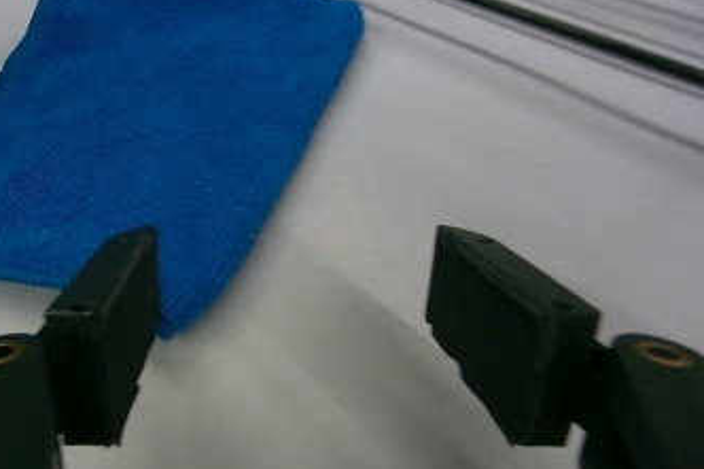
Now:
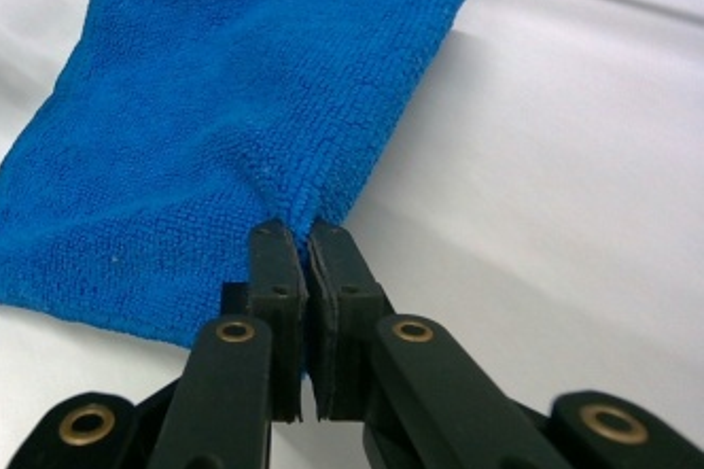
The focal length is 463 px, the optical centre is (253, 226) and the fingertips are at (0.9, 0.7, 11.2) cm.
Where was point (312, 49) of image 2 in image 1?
[241, 92]
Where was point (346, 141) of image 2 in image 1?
[266, 170]
